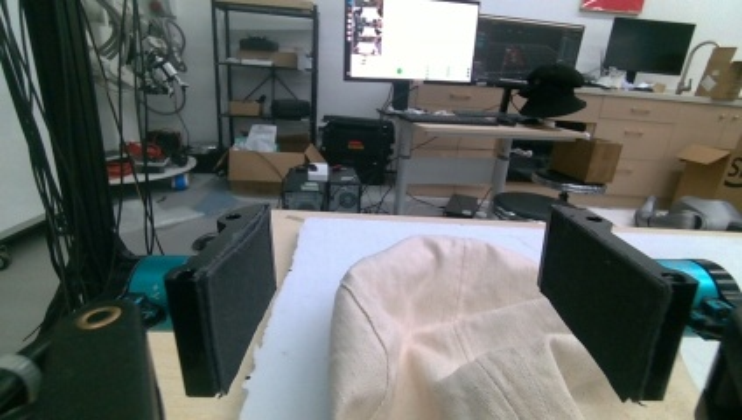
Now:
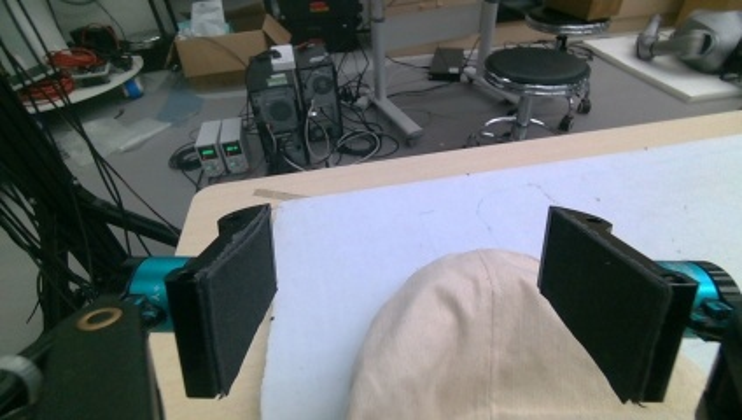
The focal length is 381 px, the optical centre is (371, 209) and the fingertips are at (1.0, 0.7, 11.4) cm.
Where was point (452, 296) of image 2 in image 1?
[434, 242]
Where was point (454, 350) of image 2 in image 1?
[430, 276]
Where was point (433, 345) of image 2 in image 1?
[412, 271]
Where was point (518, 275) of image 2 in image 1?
[486, 242]
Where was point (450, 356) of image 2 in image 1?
[427, 277]
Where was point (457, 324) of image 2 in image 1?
[435, 259]
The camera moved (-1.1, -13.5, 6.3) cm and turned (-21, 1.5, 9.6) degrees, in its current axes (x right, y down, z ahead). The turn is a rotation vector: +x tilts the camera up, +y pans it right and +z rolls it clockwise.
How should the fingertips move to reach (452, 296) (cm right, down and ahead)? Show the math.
Same point in image 1: (434, 242)
Lens distortion: small
Without the rotation = (434, 242) rotated by (21, -1.5, -9.6) degrees = (419, 89)
Parallax in y = 89 − 296 = -207 px
Pixels from centre = 89 − 209 = -120 px
Depth = (focal length × move down − pixels from centre × move ahead) / parallax = (381 × (-13.5) − (-120) × 6.3) / (-207) = (-5143.5 − (-756)) / (-207) = -4387.5 / (-207) = 21.2 cm
Right of the camera = (x − centre x) × depth / focal length = (452 − 371) × 21.2 / 381 = 4.5 cm
Down from the camera = (y − centre y) × depth / focal length = (296 − 209) × 21.2 / 381 = 4.8 cm
Offset = (right, down, depth) − fingertips = (4.5, 4.8, 21.2) − (1.0, 0.7, 11.4) = (3.5, 4.1, 9.8) cm
If I closed now, would that point be between the fingertips? no
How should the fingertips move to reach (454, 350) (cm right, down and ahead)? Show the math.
Same point in image 1: (430, 276)
Lens distortion: small
Without the rotation = (430, 276) rotated by (21, -1.5, -9.6) degrees = (419, 125)
Parallax in y = 125 − 350 = -225 px
Pixels from centre = 125 − 209 = -84 px
Depth = (focal length × move down − pixels from centre × move ahead) / parallax = (381 × (-13.5) − (-84) × 6.3) / (-225) = (-5143.5 − (-529.2)) / (-225) = -4614.3 / (-225) = 20.5 cm
Right of the camera = (x − centre x) × depth / focal length = (454 − 371) × 20.5 / 381 = 4.5 cm
Down from the camera = (y − centre y) × depth / focal length = (350 − 209) × 20.5 / 381 = 7.6 cm
Offset = (right, down, depth) − fingertips = (4.5, 7.6, 20.5) − (1.0, 0.7, 11.4) = (3.5, 6.9, 9.1) cm
If I closed now, would that point be between the fingertips? no
